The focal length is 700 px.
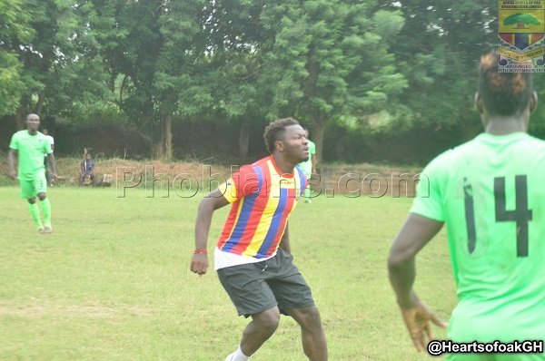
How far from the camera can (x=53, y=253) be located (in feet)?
37.1

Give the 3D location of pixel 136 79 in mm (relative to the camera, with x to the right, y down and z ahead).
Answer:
(-6813, -5081, 35125)

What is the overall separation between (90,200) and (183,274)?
11759 mm

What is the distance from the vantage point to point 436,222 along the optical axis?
2.79 metres

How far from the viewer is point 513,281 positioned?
265cm

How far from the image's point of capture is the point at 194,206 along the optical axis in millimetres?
20250

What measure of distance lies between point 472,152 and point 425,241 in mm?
404

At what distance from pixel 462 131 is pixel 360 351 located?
2906 centimetres

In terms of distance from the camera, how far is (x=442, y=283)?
9555 mm

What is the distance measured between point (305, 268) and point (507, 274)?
7888 millimetres

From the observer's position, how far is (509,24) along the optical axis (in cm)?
2536

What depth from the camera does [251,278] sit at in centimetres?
526

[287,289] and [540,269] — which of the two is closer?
[540,269]

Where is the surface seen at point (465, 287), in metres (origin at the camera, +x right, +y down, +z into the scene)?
(0.76, 0.42, 2.76)

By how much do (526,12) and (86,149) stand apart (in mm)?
19922

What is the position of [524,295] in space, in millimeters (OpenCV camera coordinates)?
(951, 433, 2641)

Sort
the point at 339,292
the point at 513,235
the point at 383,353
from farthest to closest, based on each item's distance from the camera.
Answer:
the point at 339,292 > the point at 383,353 > the point at 513,235

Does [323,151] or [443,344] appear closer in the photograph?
[443,344]

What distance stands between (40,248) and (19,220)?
391 centimetres

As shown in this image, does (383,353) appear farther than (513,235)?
Yes

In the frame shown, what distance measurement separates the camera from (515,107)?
8.92 feet

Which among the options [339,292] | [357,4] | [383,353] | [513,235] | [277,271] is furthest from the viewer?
[357,4]

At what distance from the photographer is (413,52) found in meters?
32.8
